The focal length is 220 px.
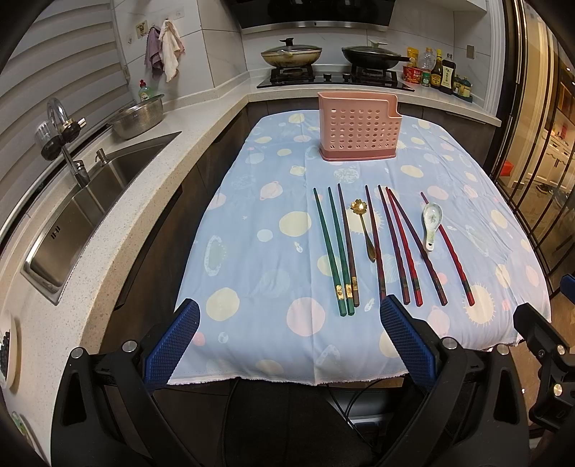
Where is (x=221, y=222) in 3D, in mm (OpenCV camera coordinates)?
(-115, -19, 370)

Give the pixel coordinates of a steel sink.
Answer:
(86,212)

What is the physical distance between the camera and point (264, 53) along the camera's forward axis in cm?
85.2

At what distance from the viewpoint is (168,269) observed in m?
0.412

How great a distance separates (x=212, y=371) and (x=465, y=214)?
0.510 metres

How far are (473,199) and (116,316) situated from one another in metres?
0.710

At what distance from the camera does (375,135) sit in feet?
1.396

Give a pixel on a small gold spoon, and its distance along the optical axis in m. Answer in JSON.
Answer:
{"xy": [365, 230], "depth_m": 0.329}

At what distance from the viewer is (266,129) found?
0.616 meters

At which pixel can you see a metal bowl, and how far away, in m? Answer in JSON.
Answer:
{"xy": [138, 117], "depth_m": 0.638}

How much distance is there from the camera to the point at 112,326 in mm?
237

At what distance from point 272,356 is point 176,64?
1078mm

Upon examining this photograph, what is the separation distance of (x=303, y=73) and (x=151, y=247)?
1.116 meters

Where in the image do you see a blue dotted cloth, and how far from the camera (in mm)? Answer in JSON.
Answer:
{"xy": [273, 273], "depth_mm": 294}

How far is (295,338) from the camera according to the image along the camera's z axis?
0.233m

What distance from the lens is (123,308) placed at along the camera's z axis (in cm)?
26.6

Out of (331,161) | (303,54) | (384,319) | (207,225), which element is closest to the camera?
(384,319)

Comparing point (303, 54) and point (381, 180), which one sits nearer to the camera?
point (381, 180)

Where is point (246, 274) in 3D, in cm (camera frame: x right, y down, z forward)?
(-5.7, 5.7, 29.6)

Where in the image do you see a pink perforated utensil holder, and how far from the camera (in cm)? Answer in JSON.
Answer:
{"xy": [359, 130], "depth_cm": 41.5}

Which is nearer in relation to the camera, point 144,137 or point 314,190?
point 314,190

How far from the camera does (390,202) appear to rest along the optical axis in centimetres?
36.7

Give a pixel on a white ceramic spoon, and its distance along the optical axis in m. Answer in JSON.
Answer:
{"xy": [431, 225], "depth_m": 0.320}
